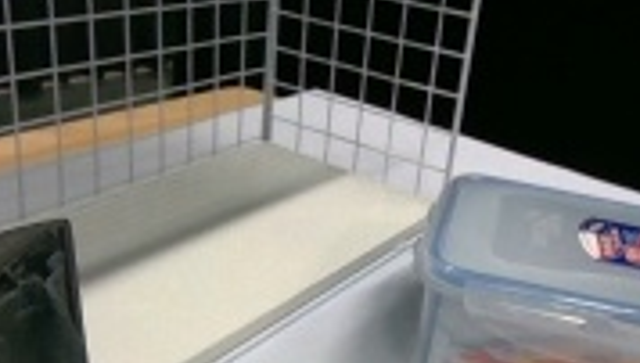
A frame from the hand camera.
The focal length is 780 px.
(1) Give me the range from the camera to the spot at pixel [239, 231]. Use a full sentence.
Solution: Relative to the camera, the spot at pixel [239, 231] sits at a depth of 45.6 cm.
(2) Need to know if the spot at pixel [1, 174] is further from the camera than the spot at pixel [213, 310]. Yes or no?
Solution: yes
(3) i need the depth for the spot at pixel [382, 303]
Use a full sentence.
Solution: The spot at pixel [382, 303] lies at roughly 42.1 cm from the camera.
(4) Judge whether the spot at pixel [602, 239] lies more than 30 cm away from the camera. Yes or no?
Solution: yes
(5) How far is the spot at pixel [213, 310] located from the spot at pixel [602, 239]? Use a full sentence.
Solution: The spot at pixel [602, 239] lies at a distance from the spot at pixel [213, 310] of about 18.9 cm.
(6) Estimate the distance that separates the spot at pixel [573, 267] and the spot at pixel [102, 346]. Use a full sentence.
Solution: A straight line from the spot at pixel [573, 267] to the spot at pixel [102, 346] would be 20.8 cm long.
(7) Kindly provide the distance between the spot at pixel [382, 303] and the spot at pixel [1, 174]. Use a full sentence.
Solution: From the spot at pixel [382, 303] to the spot at pixel [1, 174] it is 26.4 cm.
(8) Depth estimate for the spot at pixel [102, 346], please. Use a full sentence.
Solution: The spot at pixel [102, 346] lies at roughly 34.6 cm from the camera.
